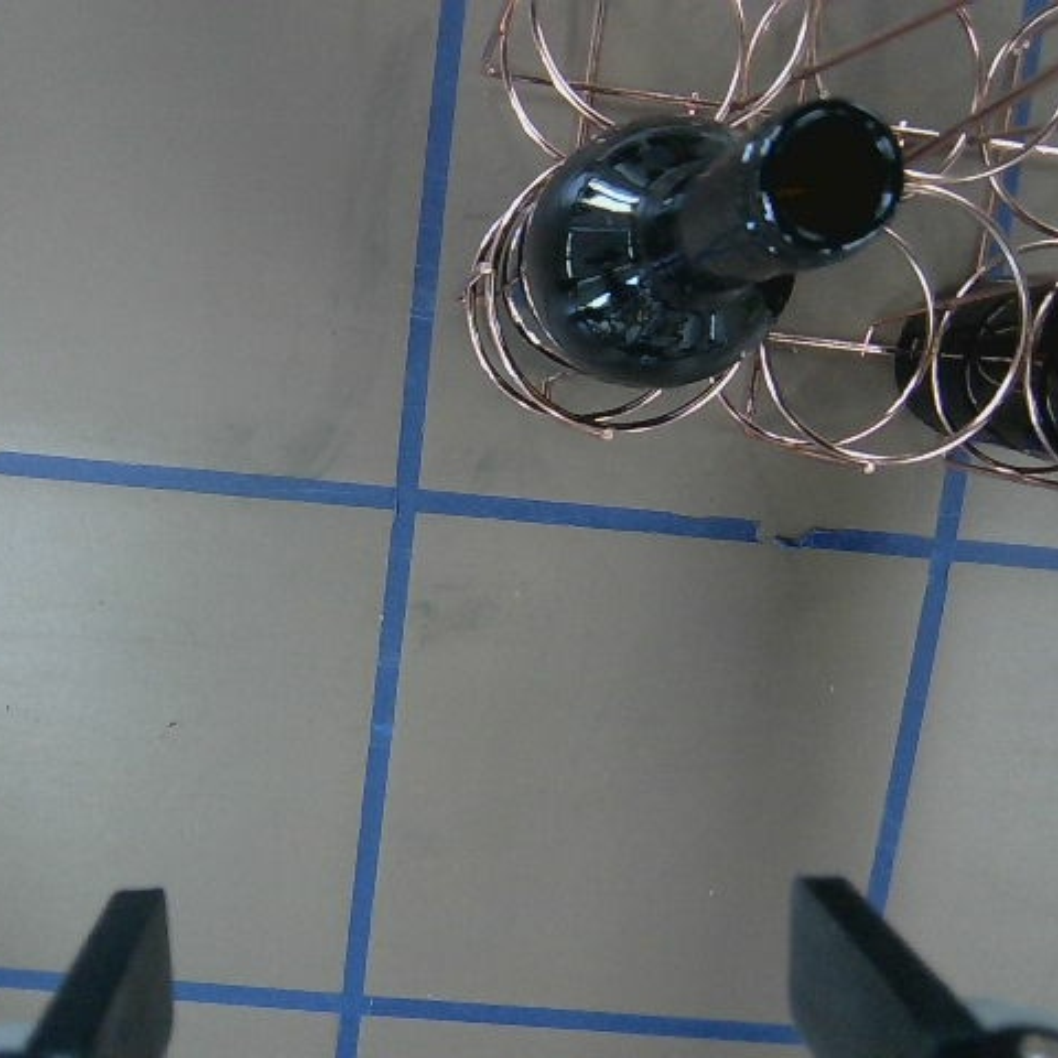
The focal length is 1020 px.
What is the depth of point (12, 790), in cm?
45.5
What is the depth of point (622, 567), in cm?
44.5
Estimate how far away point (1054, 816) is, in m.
0.468
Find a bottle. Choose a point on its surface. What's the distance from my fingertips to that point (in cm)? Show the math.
Where the fingertips would meet: pixel (474, 905), depth ~ 16.0 cm
Bottle: pixel (673, 230), depth ~ 22.6 cm
Forward = object depth - fingertip depth = 22.6 - 16.0 = 6.6 cm
Right of the fingertips ~ 4.9 cm
Down from the fingertips ~ -12.5 cm
Straight-line distance = sqrt(forward**2 + right**2 + down**2) = sqrt(6.6**2 + 4.9**2 + (-12.5)**2) = 15.0 cm
